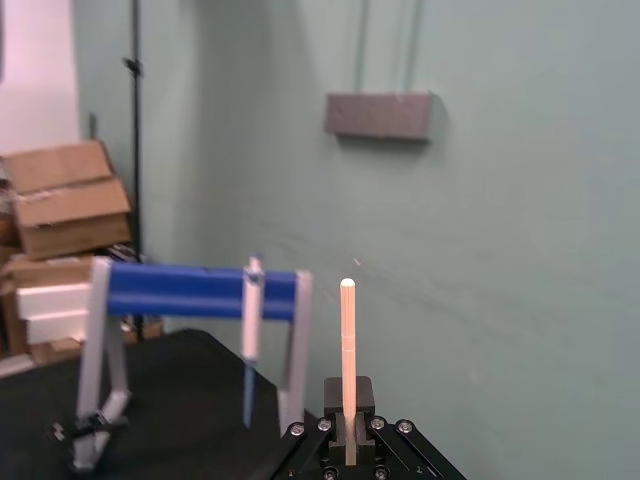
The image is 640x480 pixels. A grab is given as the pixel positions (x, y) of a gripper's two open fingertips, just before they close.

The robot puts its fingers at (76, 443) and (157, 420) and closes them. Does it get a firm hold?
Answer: No

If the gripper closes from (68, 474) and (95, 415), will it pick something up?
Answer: Yes

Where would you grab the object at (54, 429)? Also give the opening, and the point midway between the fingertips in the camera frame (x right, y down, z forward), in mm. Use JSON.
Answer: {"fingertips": [[42, 455], [132, 429]], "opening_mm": 89, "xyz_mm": [-269, 225, 449]}

